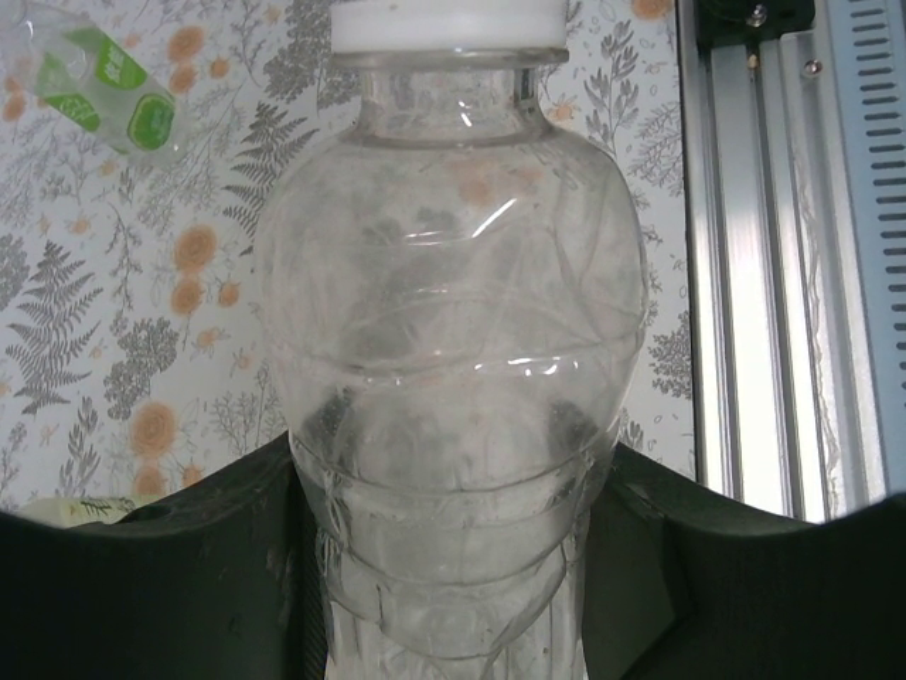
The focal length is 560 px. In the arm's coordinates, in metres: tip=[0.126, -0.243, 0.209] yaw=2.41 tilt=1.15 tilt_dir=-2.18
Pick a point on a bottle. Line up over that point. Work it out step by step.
Bottle: at (61, 57)
Going straight down, the gripper lands at: (546, 455)
Gap right in the image ≈ -0.309 m
Gap up in the image ≈ 0.269 m
Image right, in the arm's axes = (cos(yaw), sin(yaw)) = (cos(2.41), sin(2.41)) = (-0.744, 0.668)
Image up, in the arm's axes = (-sin(yaw), cos(yaw)) = (-0.668, -0.744)
Move = gap right × image right + gap up × image up = -0.309 × (-0.744, 0.668) + 0.269 × (-0.668, -0.744) = (0.050, -0.407) m
New position = tip + move = (0.126, -0.243) + (0.050, -0.407) = (0.176, -0.650) m
Distance to move = √(0.050² + (-0.407)²) = 0.410 m
Lined up before moving (within 0.02 m)? 0.410 ≥ 0.02, so no
